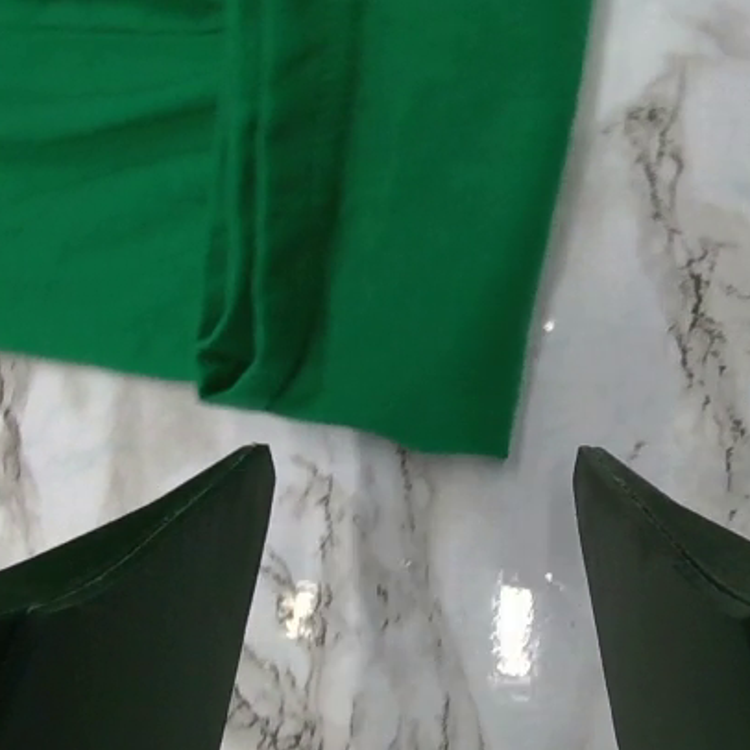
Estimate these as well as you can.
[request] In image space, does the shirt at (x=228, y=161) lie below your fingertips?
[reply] no
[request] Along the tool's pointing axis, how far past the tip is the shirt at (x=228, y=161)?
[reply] 0.048 m
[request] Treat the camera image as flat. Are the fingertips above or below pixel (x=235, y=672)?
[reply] above
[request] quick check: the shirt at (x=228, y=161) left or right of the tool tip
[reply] left
